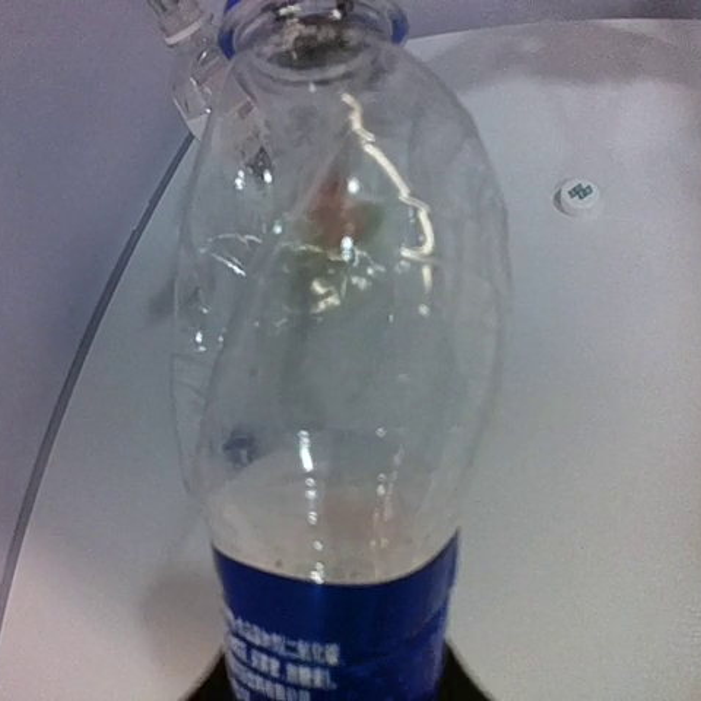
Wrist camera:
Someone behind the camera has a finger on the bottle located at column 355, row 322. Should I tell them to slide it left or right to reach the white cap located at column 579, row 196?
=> right
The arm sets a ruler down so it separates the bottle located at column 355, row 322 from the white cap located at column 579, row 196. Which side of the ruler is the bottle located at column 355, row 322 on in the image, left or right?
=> left
